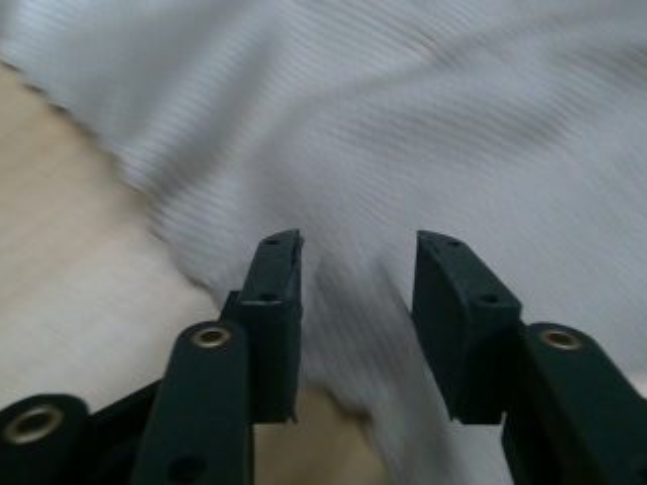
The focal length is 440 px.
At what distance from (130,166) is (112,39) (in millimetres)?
55

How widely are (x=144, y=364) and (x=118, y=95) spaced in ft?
0.296

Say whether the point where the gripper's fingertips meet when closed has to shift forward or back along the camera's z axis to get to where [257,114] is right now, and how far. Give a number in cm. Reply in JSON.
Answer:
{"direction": "forward", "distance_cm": 3.8}

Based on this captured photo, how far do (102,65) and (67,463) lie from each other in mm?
141

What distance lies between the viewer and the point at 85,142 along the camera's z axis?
0.140 m

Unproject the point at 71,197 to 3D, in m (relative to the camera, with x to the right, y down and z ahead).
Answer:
(-0.077, -0.014, 0.132)

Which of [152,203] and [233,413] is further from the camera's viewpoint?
[152,203]

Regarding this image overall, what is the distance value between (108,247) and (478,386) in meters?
0.107

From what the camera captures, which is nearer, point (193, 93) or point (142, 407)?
point (142, 407)

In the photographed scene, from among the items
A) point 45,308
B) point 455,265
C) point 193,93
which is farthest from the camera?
point 193,93

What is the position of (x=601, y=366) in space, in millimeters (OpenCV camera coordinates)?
(40, 18, 64)

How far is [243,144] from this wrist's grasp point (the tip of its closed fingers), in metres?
0.064

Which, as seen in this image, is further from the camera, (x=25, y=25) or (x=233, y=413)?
(x=25, y=25)

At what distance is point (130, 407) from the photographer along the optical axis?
63 millimetres

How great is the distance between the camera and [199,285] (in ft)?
0.422

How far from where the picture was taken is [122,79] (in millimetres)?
149

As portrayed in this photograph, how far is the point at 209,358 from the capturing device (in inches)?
2.51

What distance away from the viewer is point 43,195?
0.131 metres

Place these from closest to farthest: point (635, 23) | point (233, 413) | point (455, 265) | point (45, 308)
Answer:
point (233, 413), point (455, 265), point (45, 308), point (635, 23)

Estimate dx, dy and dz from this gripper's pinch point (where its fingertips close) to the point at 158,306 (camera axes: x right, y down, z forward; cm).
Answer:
(-5.5, 1.1, 1.0)

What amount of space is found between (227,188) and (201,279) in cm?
3.3

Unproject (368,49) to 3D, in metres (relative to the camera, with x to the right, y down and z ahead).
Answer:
(0.017, -0.072, 0.163)

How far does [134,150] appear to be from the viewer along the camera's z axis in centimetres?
13.8

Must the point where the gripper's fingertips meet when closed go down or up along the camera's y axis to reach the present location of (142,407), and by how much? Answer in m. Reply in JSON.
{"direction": "down", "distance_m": 0.017}

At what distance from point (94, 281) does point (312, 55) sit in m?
0.108

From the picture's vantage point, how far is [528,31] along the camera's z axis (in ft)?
0.552

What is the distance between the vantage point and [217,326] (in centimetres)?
7.1
